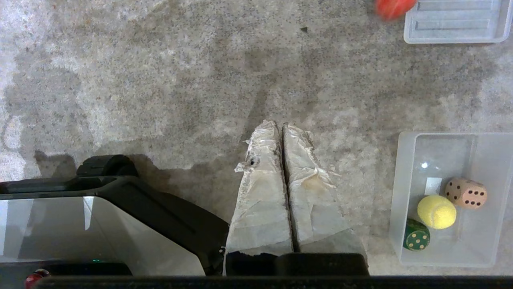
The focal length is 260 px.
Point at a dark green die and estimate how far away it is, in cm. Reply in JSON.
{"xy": [417, 238], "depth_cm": 52.9}
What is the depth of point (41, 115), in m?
0.575
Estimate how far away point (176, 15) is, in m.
0.510
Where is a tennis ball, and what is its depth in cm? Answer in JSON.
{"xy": [437, 211], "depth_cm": 51.3}
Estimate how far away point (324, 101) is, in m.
0.529
